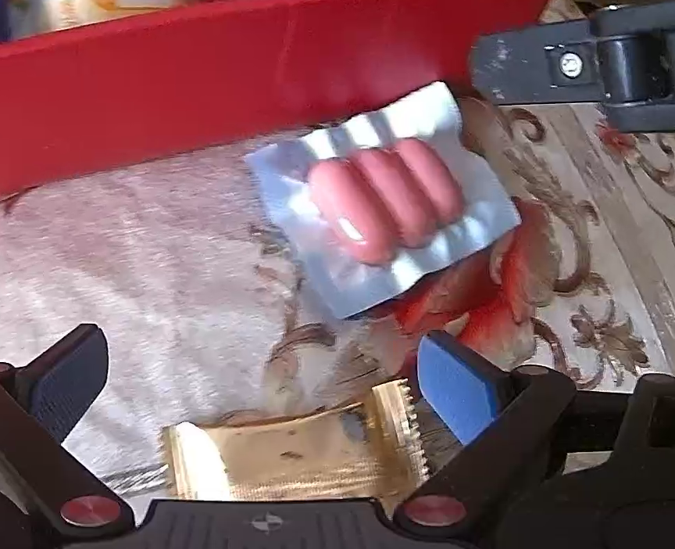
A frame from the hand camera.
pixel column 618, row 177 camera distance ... 9.8 inches
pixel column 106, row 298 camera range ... 7.1 inches
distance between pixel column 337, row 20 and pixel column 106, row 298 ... 4.6 inches
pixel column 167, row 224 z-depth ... 7.7 inches
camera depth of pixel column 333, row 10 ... 6.5 inches
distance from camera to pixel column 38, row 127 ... 6.3 inches
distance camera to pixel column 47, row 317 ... 6.8 inches
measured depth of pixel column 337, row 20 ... 6.7 inches
